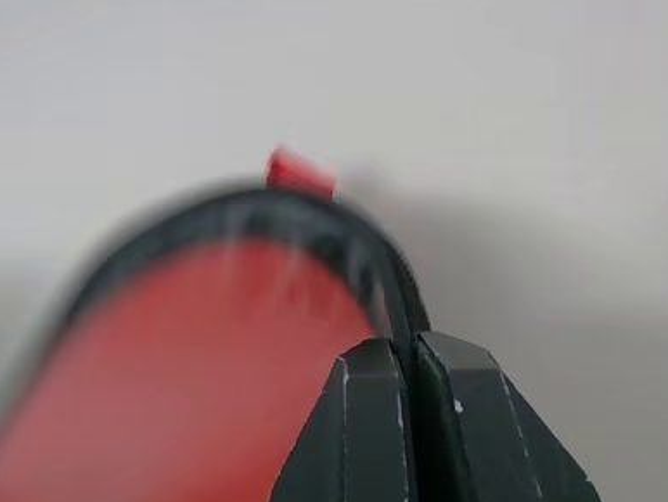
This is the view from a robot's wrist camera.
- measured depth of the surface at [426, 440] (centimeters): 8
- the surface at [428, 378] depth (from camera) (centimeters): 8
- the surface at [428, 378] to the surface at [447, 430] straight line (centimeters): 1
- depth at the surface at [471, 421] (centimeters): 7
